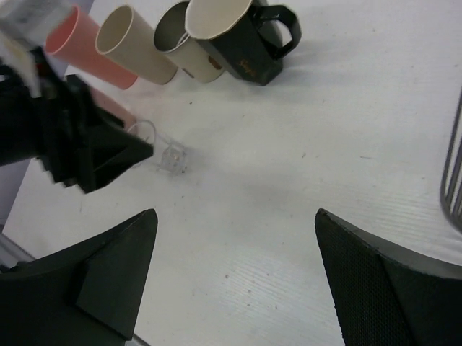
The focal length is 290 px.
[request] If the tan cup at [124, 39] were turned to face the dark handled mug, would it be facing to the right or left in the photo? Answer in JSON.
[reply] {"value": "right"}
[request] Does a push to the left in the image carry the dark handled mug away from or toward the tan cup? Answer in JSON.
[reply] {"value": "toward"}
